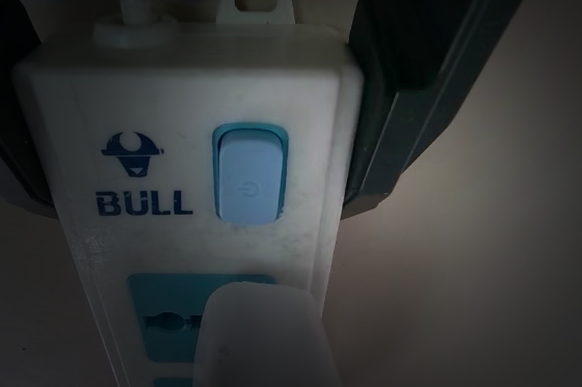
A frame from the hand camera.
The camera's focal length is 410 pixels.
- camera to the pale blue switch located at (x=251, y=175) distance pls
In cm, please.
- 7.4 cm
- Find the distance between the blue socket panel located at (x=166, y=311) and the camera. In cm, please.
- 10.3 cm
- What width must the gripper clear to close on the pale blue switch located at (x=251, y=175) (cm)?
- 1.1 cm
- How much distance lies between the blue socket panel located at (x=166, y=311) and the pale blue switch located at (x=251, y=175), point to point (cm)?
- 4.6 cm
